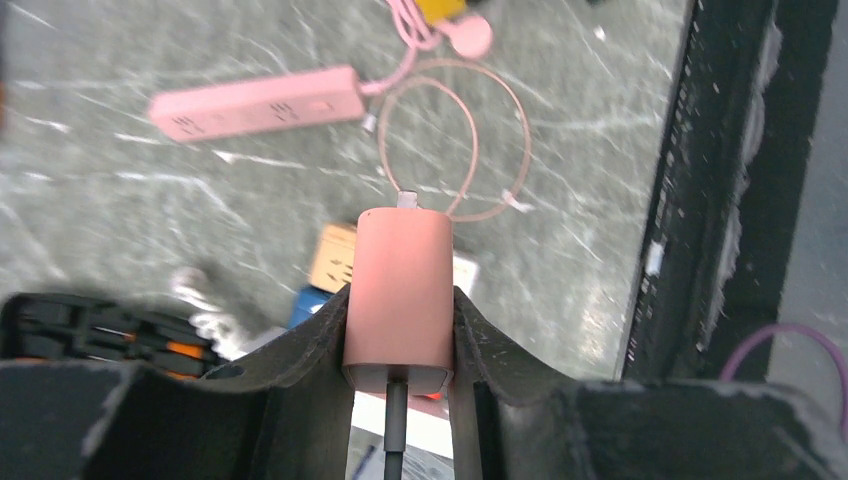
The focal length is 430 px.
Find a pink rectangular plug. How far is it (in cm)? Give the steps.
Pixel: (292, 100)
Opposite edges: (152, 121), (359, 91)
Span in the image = sqrt((359 - 152)**2 + (121 - 91)**2) = 209 px
Real span ~ 20.2 cm
Depth = focal length * real span / span in the image = 430 * 20.2 / 209 = 41.6 cm
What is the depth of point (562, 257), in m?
0.408
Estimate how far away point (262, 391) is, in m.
0.057
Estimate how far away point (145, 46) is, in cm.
45.3
